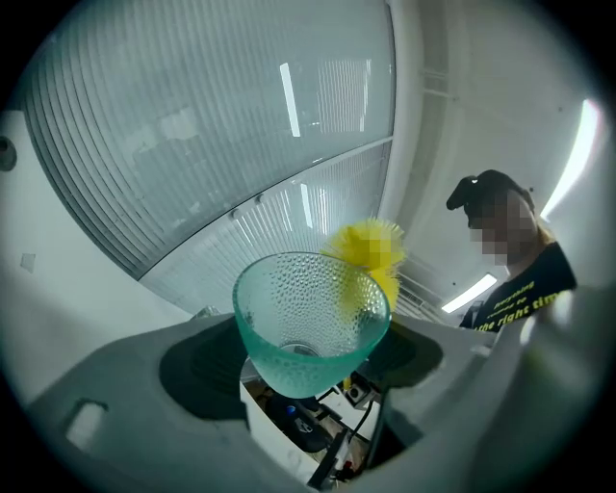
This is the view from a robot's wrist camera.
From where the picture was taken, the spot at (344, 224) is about 105.3 cm away.
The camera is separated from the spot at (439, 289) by 230.1 cm.
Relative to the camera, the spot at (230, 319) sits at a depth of 6.2 cm.
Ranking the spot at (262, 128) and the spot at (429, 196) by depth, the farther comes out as the spot at (429, 196).
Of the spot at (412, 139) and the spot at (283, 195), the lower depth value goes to the spot at (283, 195).
